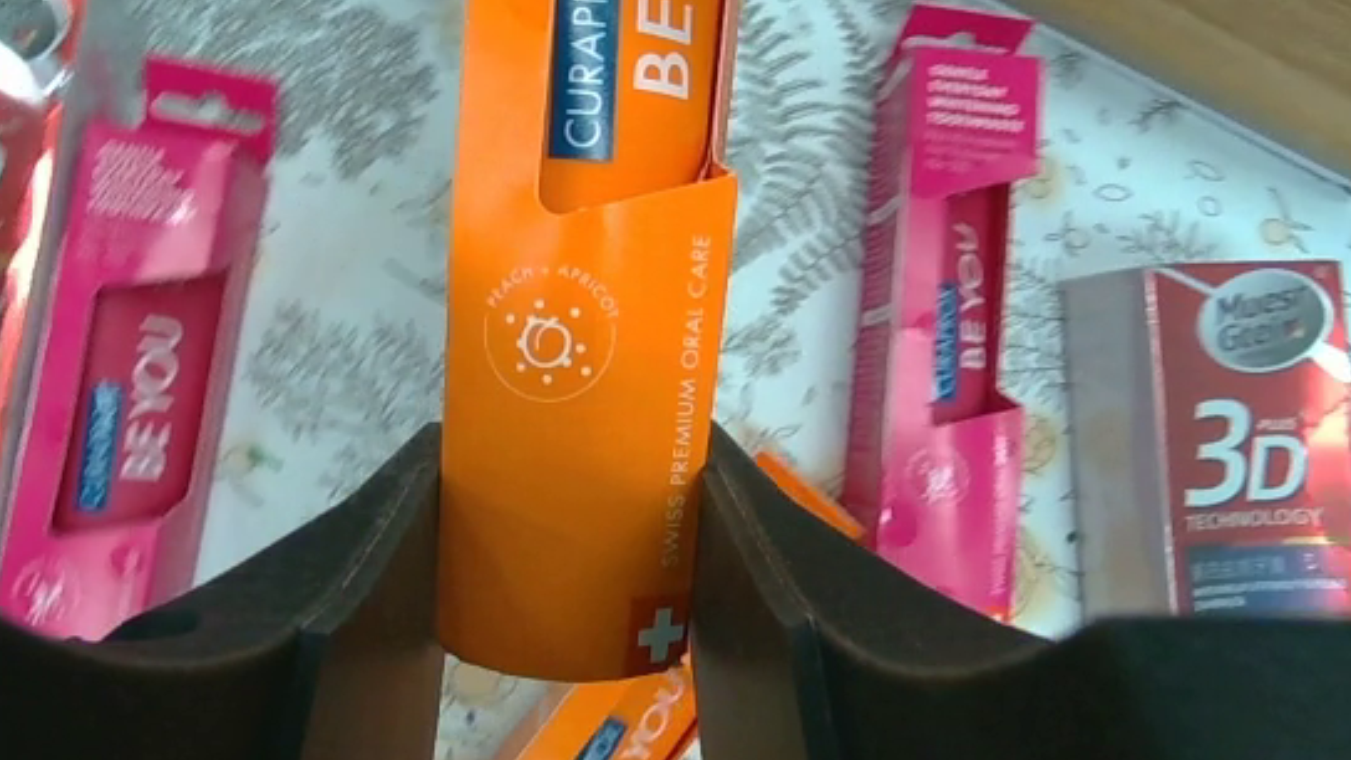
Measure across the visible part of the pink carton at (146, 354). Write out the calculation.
True size ≈ 4.6 cm
Endpoints: (47, 334), (229, 372)
Size in the image = sqrt((229 - 47)^2 + (372 - 334)^2) = 186 px
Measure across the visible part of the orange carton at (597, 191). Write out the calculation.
True size ≈ 3.4 cm
Endpoints: (455, 183), (733, 200)
Size in the image = sqrt((733 - 455)^2 + (200 - 183)^2) = 279 px
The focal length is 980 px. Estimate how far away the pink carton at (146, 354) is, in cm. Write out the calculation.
Distance = focal length * true size / size in the image = 980 * 4.6 / 186 = 24.2 cm
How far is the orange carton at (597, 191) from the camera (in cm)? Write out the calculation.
Distance = focal length * true size / size in the image = 980 * 3.4 / 279 = 11.9 cm
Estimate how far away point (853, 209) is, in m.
0.291
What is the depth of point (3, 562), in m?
0.230
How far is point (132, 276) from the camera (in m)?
0.239
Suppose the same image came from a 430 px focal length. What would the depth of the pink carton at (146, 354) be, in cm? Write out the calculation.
Distance = focal length * true size / size in the image = 430 * 4.6 / 186 = 10.6 cm
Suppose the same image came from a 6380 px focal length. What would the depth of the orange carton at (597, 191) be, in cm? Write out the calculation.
Distance = focal length * true size / size in the image = 6380 * 3.4 / 279 = 77.7 cm
